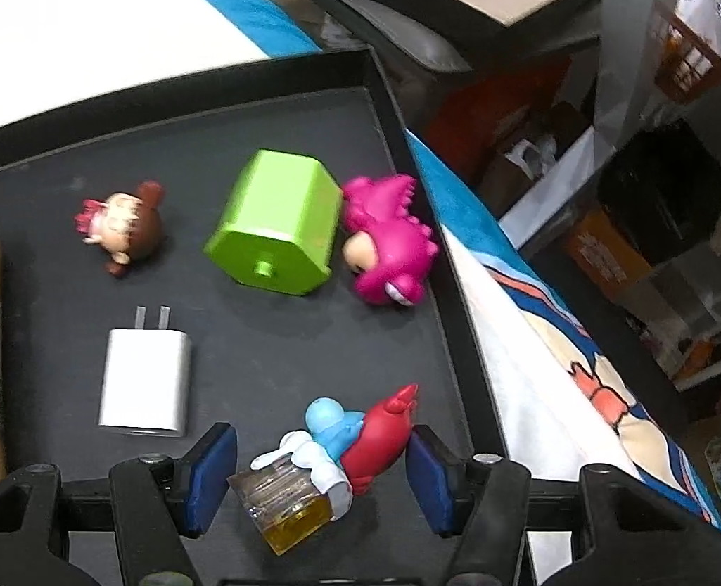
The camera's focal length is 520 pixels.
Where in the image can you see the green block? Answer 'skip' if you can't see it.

(283, 231)

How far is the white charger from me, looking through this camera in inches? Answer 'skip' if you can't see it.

About 8.6 inches from the camera.

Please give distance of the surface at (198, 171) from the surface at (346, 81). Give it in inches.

Approximately 4.3 inches.

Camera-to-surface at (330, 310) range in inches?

Its depth is about 10.3 inches.

